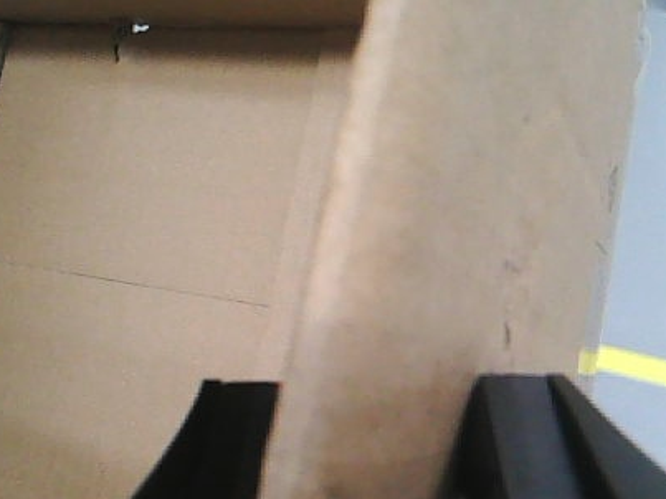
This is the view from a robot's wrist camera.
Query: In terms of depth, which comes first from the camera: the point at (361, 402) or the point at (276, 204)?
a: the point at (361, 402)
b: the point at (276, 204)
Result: a: the point at (361, 402)
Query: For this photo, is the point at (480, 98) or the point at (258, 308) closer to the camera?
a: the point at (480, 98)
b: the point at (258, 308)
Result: a: the point at (480, 98)
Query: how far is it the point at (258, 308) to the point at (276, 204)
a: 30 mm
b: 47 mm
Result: b: 47 mm
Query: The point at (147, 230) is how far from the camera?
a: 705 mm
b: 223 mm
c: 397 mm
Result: c: 397 mm
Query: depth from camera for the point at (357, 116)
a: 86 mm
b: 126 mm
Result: a: 86 mm
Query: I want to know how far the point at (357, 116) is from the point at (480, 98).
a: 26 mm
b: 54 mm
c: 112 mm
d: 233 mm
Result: a: 26 mm
